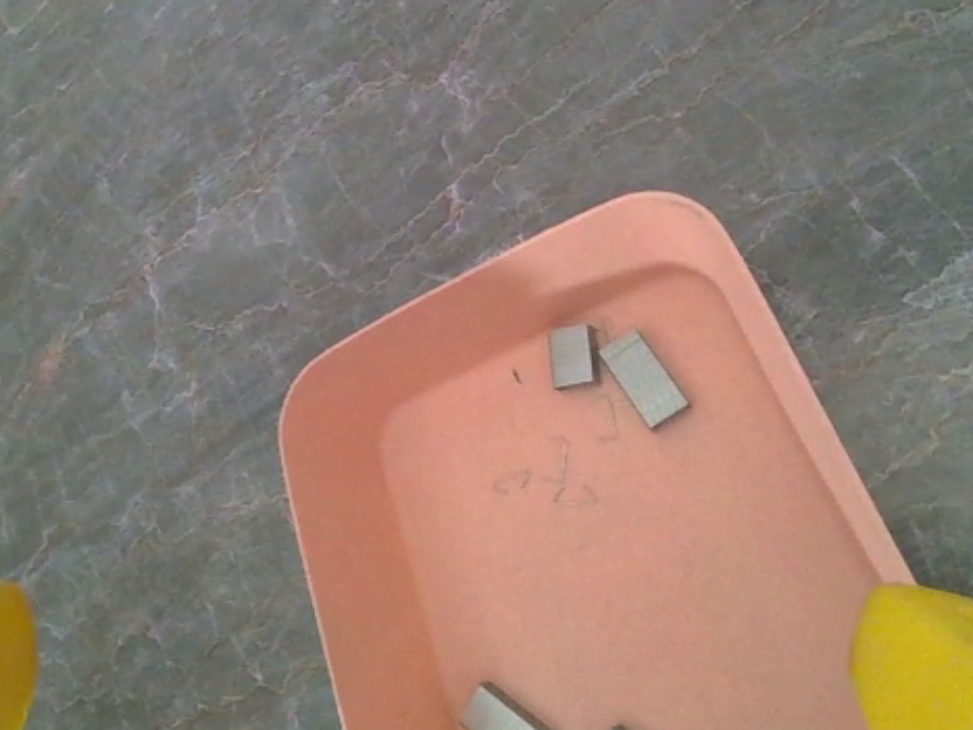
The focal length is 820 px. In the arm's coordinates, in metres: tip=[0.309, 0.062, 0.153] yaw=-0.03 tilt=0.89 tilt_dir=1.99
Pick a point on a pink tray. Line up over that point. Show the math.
Pink tray: pixel (667, 582)
Going straight down, the gripper lands at: (696, 602)
Offset right in the picture ~ -0.006 m
Offset up in the picture ~ 0.004 m
Picture right, in the arm's axes = (cos(yaw), sin(yaw)) = (cos(-0.03), sin(-0.03)) = (1.000, -0.030)
Picture up, in the arm's axes = (-sin(yaw), cos(yaw)) = (0.030, 1.000)
Move = offset right * picture right + offset up * picture up = -0.006 * (1.000, -0.030) + 0.004 * (0.030, 1.000) = (-0.006, 0.004) m
Target = tip + move = (0.309, 0.062) + (-0.006, 0.004) = (0.303, 0.066) m
Length of the move = sqrt((-0.006)**2 + 0.004**2) = 0.007 m
Lined up already (within 0.02 m)? 0.007 < 0.02, so yes
